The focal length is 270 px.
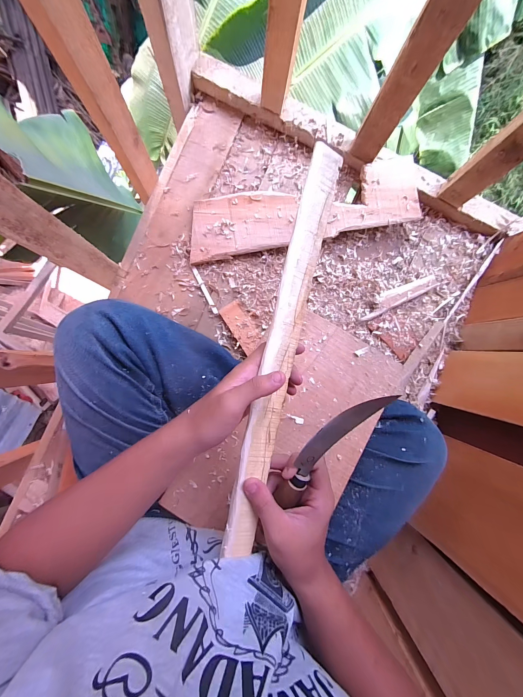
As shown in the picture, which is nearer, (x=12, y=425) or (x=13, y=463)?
(x=13, y=463)

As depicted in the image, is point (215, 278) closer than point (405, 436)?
No

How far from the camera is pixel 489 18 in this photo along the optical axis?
99.5 centimetres

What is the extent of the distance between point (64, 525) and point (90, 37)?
1.688 ft

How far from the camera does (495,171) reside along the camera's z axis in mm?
473

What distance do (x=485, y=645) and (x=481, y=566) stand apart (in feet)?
0.275

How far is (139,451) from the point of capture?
0.251 meters

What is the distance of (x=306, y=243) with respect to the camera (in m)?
0.281

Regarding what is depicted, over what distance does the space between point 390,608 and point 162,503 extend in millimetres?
469

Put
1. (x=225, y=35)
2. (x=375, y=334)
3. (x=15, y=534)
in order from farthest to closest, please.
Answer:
(x=225, y=35)
(x=375, y=334)
(x=15, y=534)

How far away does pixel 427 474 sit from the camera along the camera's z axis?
39.6cm

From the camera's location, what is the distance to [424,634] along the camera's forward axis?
41.7 cm

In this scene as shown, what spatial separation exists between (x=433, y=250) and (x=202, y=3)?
4.252 ft

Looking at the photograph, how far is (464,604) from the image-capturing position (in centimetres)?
38.6

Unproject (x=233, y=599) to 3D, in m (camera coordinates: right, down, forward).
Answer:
(-0.025, 0.215, 0.234)

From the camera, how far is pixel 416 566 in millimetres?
471

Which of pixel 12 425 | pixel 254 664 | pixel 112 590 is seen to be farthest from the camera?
pixel 12 425

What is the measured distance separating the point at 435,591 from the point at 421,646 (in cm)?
7.6

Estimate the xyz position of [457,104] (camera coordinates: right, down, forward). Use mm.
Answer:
(838, -1051, 1192)

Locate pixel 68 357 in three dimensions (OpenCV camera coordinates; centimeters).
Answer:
(-22.1, 1.0, 30.7)

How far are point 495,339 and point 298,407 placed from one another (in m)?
0.411

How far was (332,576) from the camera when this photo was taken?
0.901ft

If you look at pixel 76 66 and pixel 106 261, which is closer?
pixel 76 66
